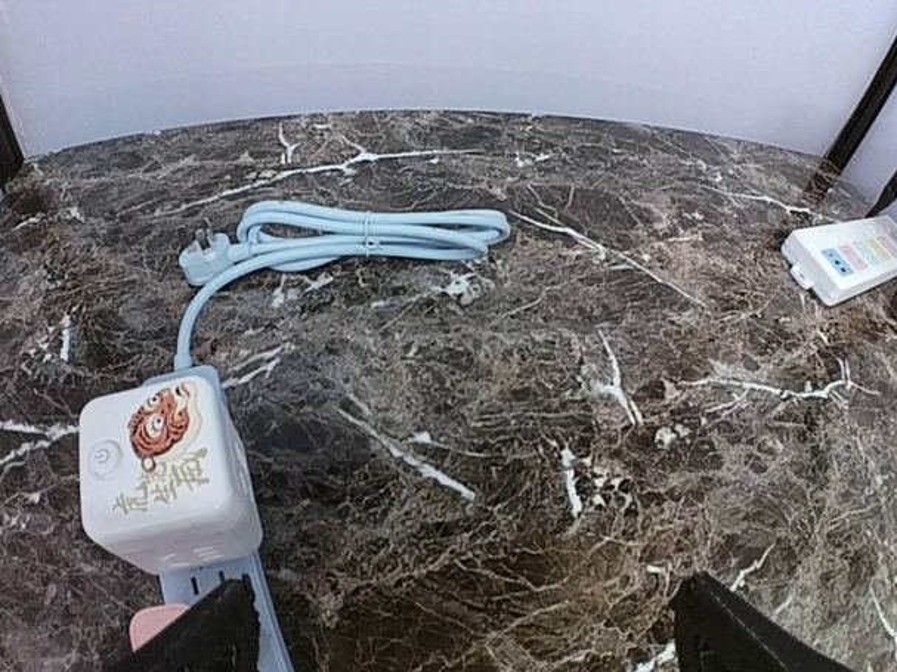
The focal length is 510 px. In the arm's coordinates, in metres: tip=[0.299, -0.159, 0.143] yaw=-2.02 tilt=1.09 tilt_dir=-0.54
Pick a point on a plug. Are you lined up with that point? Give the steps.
Plug: pixel (204, 257)
Going straight down, the gripper lands at: (417, 651)
Error right in the picture ~ -0.146 m
Error up in the picture ~ 0.204 m
Picture right, in the arm's axes = (cos(yaw), sin(yaw)) = (cos(-2.02), sin(-2.02)) = (-0.434, -0.901)
Picture up, in the arm's axes = (-sin(yaw), cos(yaw)) = (0.901, -0.434)
Move = error right * picture right + error up * picture up = -0.146 * (-0.434, -0.901) + 0.204 * (0.901, -0.434) = (0.247, 0.043) m
Goal = tip + move = (0.299, -0.159) + (0.247, 0.043) = (0.546, -0.116) m
Distance to move = sqrt(0.247**2 + 0.043**2) = 0.251 m
Lined up (within 0.02 m)? 0.251 >= 0.02, so no
